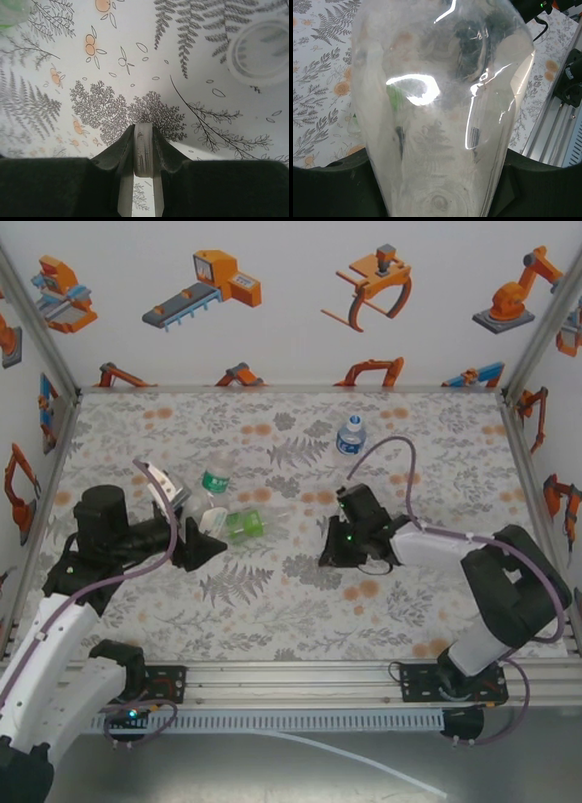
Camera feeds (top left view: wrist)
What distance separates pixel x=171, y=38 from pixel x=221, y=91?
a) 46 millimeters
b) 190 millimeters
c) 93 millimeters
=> a)
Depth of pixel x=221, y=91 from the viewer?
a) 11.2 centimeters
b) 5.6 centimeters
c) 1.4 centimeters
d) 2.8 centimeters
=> a)
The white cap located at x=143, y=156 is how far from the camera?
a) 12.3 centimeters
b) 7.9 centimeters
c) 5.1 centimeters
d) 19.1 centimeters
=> a)
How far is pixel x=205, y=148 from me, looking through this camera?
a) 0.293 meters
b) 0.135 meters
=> b)
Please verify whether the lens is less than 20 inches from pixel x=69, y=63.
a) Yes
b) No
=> a)
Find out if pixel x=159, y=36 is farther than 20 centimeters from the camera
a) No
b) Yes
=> a)
